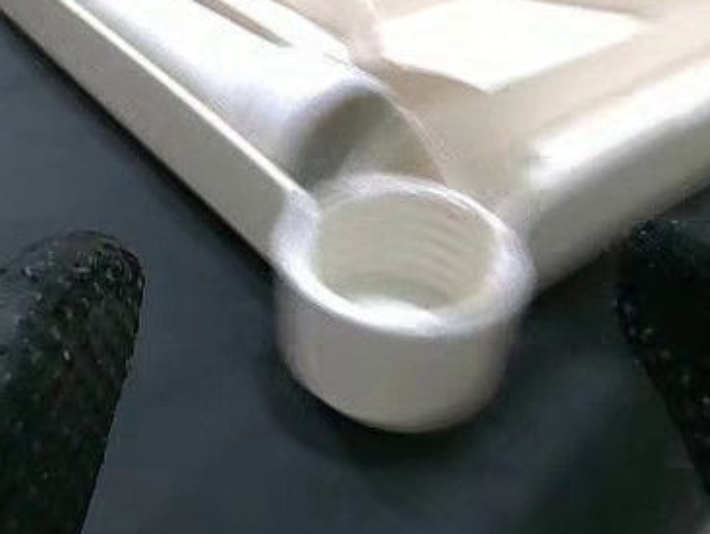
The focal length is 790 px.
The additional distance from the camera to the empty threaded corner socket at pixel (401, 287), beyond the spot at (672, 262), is thirteen centimetres.
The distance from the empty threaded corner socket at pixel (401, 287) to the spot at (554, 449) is six centimetres.
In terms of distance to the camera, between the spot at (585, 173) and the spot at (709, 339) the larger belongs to the spot at (585, 173).
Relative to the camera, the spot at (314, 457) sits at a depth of twenty centimetres.
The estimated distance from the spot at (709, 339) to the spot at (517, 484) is twelve centimetres.
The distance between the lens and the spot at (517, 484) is twenty centimetres.
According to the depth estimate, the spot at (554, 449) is twenty-one centimetres from the camera.
